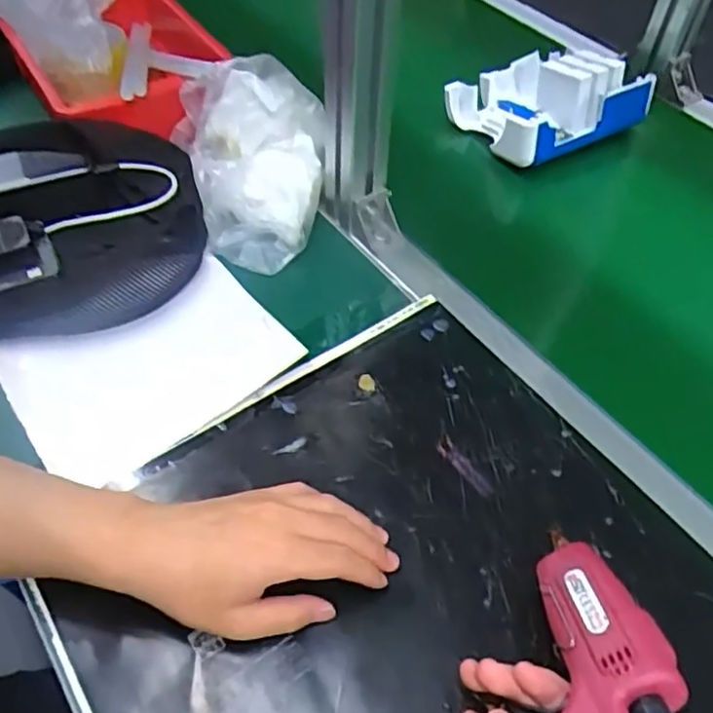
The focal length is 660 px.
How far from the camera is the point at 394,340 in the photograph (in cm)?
53.3

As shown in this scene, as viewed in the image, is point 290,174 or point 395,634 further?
point 290,174

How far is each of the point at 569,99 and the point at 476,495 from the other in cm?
48.4

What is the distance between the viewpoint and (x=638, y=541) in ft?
1.398

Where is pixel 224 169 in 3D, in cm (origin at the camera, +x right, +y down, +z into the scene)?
(-11.7, -16.5, 58.3)

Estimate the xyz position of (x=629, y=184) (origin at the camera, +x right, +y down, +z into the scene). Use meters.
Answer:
(0.281, -0.177, 0.676)

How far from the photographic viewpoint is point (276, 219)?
579 mm

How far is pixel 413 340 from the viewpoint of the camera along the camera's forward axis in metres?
0.530

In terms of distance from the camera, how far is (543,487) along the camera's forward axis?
1.497 feet

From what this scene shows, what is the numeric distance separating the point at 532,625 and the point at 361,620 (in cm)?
10.4

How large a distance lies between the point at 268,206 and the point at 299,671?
0.375 metres

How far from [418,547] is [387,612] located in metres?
0.049

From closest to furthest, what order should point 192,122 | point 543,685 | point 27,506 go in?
1. point 543,685
2. point 27,506
3. point 192,122

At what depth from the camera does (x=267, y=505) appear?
38.4 cm

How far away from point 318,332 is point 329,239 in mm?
106

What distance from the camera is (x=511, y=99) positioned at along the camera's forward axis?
0.752 meters

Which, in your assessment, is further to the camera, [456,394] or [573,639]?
[456,394]

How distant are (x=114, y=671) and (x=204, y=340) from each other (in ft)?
0.852

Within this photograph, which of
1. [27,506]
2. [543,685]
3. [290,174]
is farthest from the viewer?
[290,174]

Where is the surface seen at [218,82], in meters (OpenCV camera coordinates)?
(-0.136, -0.270, 0.647)

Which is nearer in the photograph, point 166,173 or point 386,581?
point 386,581

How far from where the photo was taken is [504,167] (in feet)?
2.213

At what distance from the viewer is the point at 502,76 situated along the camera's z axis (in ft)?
2.396
